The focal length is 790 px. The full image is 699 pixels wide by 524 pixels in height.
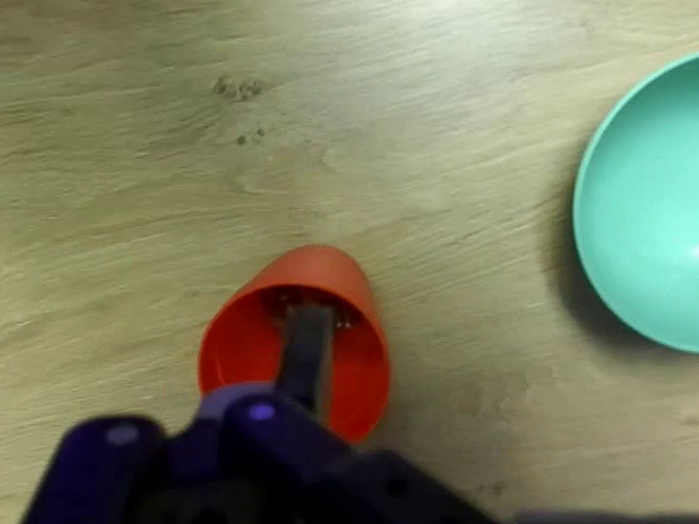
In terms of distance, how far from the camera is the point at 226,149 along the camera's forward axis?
1.468 feet

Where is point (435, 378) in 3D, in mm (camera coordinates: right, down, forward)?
(52, 71, 473)

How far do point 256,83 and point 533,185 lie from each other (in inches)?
6.52

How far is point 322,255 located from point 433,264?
0.074 meters

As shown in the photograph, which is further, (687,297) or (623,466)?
(623,466)

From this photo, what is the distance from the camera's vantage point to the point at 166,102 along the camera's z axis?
1.454ft

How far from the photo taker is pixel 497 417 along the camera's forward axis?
47.7 centimetres

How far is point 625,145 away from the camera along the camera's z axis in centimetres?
41.5

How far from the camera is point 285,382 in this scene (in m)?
0.128

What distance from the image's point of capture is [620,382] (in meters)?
0.468

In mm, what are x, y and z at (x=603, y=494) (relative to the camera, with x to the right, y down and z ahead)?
(159, 146, 485)

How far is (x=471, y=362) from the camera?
46.9cm

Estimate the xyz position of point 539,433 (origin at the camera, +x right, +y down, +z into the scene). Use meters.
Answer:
(0.117, 0.105, 0.478)

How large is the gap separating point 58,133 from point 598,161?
11.71 inches

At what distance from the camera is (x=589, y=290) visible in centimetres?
45.7

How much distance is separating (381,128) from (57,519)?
36.8 cm

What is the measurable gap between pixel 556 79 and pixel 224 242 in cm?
20.9

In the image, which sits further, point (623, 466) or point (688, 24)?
point (623, 466)

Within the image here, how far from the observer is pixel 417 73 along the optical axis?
43.4 centimetres

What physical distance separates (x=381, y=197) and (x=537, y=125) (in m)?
0.096
